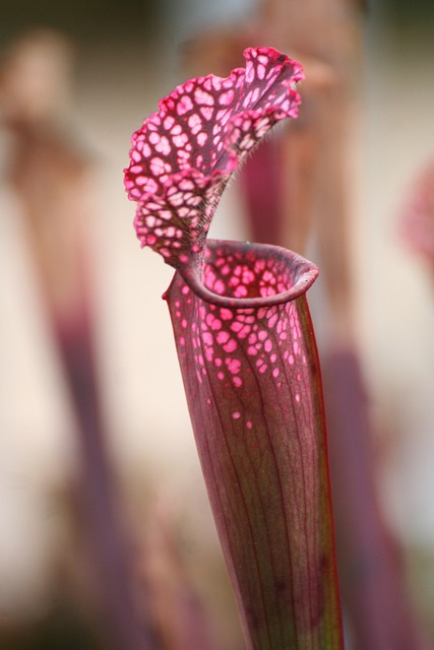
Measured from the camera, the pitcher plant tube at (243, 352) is 0.325 m away.
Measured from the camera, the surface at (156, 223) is 0.320 m away.
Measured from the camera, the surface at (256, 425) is 0.328 m away.
